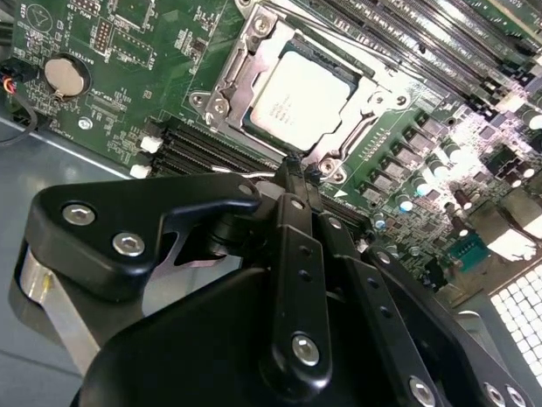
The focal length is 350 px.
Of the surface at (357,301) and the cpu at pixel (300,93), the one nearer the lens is the surface at (357,301).
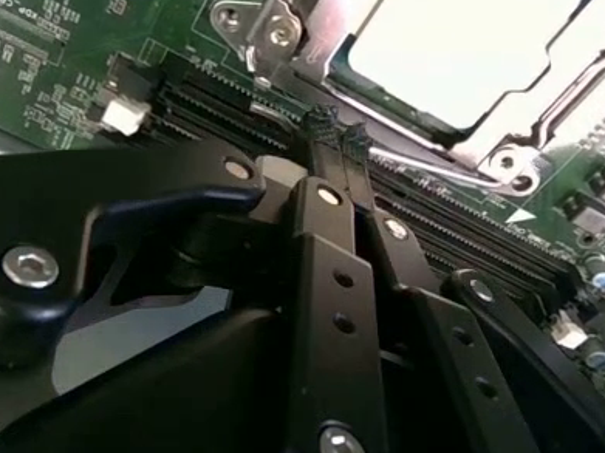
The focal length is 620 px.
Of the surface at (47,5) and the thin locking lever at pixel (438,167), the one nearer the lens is the surface at (47,5).
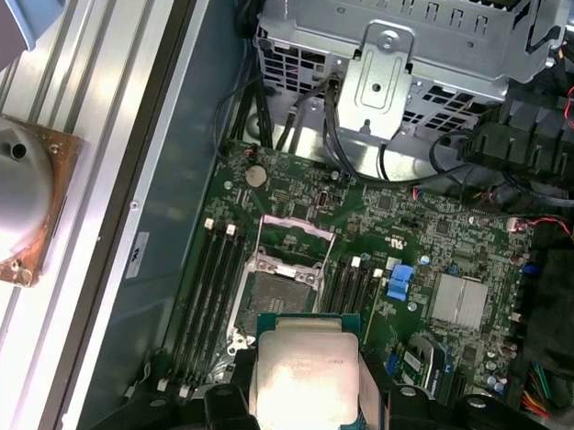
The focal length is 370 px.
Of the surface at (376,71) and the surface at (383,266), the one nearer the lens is the surface at (376,71).
